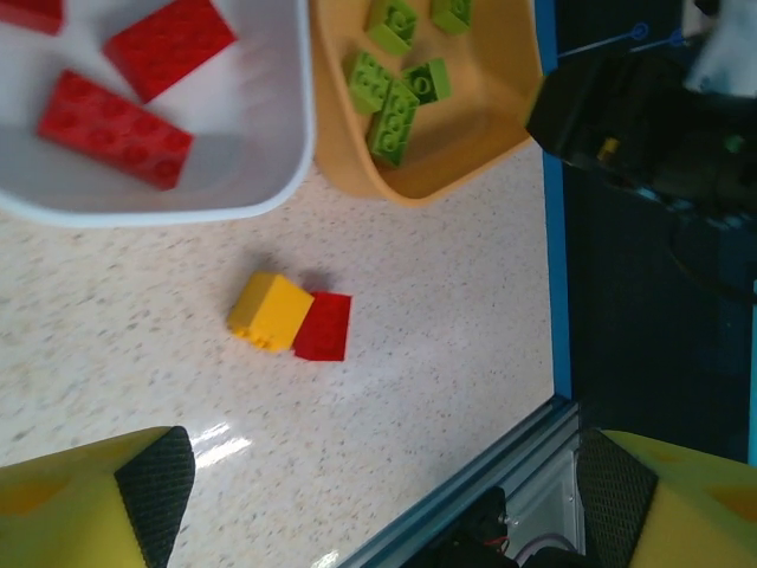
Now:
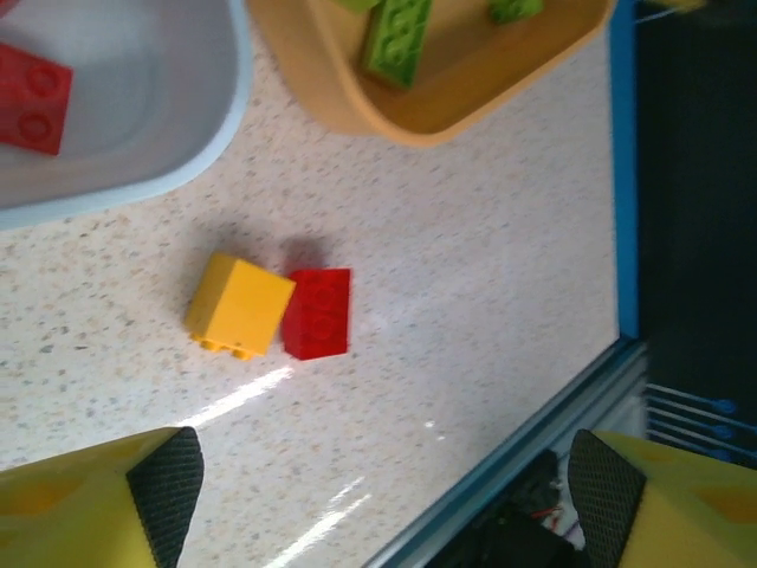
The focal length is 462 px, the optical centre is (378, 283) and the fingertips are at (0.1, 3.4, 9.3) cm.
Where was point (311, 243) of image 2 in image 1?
[320, 276]
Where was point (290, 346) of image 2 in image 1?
[300, 352]
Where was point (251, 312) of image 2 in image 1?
[283, 314]
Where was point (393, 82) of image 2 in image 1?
[387, 162]
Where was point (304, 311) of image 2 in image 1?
[315, 325]
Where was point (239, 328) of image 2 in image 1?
[274, 324]
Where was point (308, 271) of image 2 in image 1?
[321, 293]
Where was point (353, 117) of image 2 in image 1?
[363, 181]
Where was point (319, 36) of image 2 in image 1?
[347, 122]
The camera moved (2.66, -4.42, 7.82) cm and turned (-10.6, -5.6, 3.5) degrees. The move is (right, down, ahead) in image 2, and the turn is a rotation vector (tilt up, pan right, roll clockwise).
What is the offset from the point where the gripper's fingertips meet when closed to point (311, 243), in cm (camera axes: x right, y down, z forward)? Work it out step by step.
In image 1: (320, 276)
Lens distortion: small
Corrected for the turn = (320, 276) rotated by (10.6, 5.6, -3.5) degrees = (362, 192)
Parallax in x = 362 − 311 = 51 px
Pixels from centre = 362 − 378 = -16 px
Depth = (focal length × move right − pixels from centre × move ahead) ÷ parallax = (462 × 2.66 − (-16) × 7.82) ÷ 51 = (1228.92 − (-125.12)) ÷ 51 = 1354.04 ÷ 51 = 26.5 cm
Right of the camera = (x − centre x) × depth ÷ focal length = (311 − 378) × 26.5 ÷ 462 = -3.8 cm
Down from the camera = (y − centre y) × depth ÷ focal length = (243 − 283) × 26.5 ÷ 462 = -2.3 cm
Offset = (right, down, depth) − fingertips = (-3.8, -2.3, 26.5) − (0.1, 3.4, 9.3) = (-3.9, -5.7, 17.2) cm
Between the fingers? no
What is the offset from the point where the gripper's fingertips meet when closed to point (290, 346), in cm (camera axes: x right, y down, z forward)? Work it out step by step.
In image 1: (300, 352)
Lens distortion: small
Corrected for the turn = (300, 352) rotated by (10.6, 5.6, -3.5) degrees = (348, 269)
Parallax in y = 269 − 346 = -77 px
Pixels from centre = 269 − 283 = -14 px
Depth = (focal length × move down − pixels from centre × move ahead) ÷ parallax = (462 × (-4.42) − (-14) × 7.82) ÷ (-77) = (-2042.04 − (-109.48)) ÷ (-77) = -1932.56 ÷ (-77) = 25.1 cm
Right of the camera = (x − centre x) × depth ÷ focal length = (290 − 378) × 25.1 ÷ 462 = -4.8 cm
Down from the camera = (y − centre y) × depth ÷ focal length = (346 − 283) × 25.1 ÷ 462 = 3.4 cm
Offset = (right, down, depth) − fingertips = (-4.8, 3.4, 25.1) − (0.1, 3.4, 9.3) = (-4.9, 0.0, 15.8) cm
Between the fingers? no
